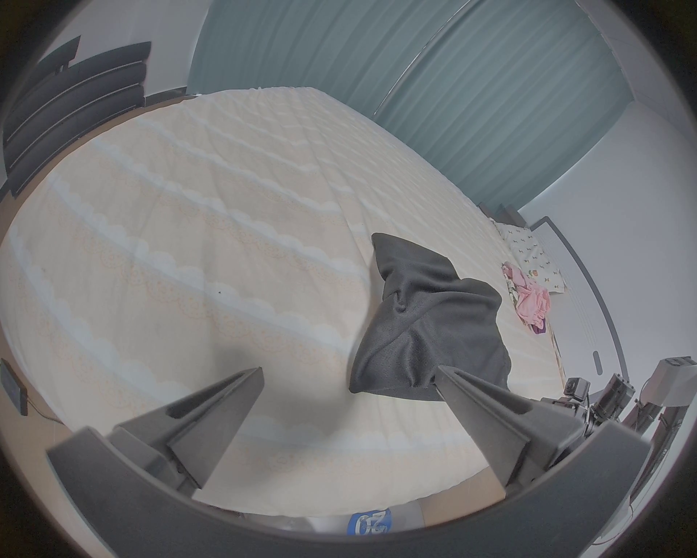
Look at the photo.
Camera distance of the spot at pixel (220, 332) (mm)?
110 mm
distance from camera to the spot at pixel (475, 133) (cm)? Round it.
105 cm
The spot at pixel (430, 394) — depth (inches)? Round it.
6 in
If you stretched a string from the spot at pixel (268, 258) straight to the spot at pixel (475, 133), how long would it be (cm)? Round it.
177 cm
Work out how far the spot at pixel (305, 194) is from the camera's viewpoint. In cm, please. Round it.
23 cm
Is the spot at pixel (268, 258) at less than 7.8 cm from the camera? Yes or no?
no
